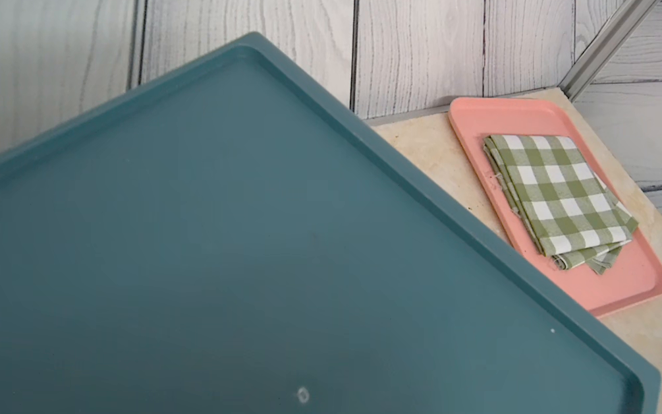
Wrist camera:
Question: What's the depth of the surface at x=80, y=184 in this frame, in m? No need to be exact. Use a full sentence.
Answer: The surface at x=80, y=184 sits 0.15 m from the camera.

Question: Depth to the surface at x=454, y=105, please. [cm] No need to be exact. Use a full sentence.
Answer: In camera coordinates, the surface at x=454, y=105 has a depth of 55 cm.

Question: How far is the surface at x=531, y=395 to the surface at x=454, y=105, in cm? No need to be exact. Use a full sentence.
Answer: Between the surface at x=531, y=395 and the surface at x=454, y=105, the distance is 46 cm.

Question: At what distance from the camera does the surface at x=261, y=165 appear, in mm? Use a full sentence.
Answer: The surface at x=261, y=165 sits 166 mm from the camera.

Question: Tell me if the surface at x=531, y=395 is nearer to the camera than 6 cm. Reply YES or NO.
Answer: NO.

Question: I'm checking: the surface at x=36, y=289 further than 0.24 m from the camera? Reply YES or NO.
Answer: NO.

